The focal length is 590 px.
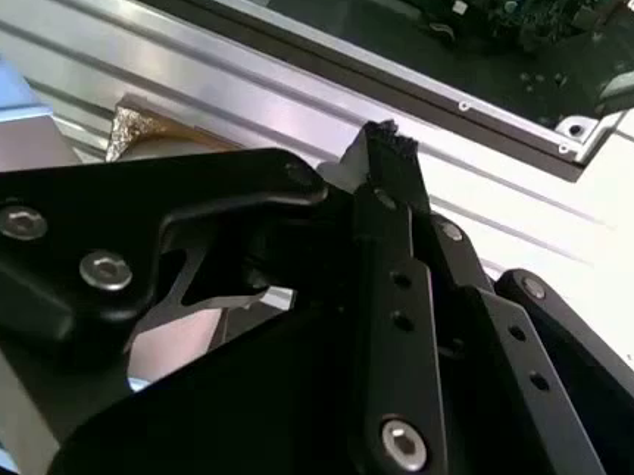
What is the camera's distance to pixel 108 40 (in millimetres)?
459

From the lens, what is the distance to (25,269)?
0.072m

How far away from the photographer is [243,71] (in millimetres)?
459

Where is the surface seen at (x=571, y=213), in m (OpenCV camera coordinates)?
(0.222, -0.021, 0.500)

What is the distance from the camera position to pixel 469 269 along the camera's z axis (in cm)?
11.6

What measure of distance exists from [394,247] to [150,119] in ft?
1.403

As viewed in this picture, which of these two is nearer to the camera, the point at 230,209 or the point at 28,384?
the point at 28,384

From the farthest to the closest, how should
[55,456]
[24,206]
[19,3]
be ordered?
[19,3]
[24,206]
[55,456]

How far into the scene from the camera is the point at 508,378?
84mm

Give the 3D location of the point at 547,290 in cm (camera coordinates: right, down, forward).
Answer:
(4.8, 1.1, 12.1)

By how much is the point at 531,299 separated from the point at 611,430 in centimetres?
2.8

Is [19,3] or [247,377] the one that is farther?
[19,3]

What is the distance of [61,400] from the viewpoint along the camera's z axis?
71 millimetres

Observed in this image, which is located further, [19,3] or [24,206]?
[19,3]

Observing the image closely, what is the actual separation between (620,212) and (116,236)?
0.501m

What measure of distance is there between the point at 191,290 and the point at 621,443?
0.253 feet

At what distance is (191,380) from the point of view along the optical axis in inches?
2.88

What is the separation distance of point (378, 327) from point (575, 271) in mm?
513

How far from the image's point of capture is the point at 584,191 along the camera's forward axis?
0.483m

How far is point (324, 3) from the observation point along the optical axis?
0.358 m

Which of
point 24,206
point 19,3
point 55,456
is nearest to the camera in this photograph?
point 55,456

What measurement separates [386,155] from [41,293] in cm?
9.6

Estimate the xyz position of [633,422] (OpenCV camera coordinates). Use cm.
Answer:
(5.1, 3.0, 9.4)
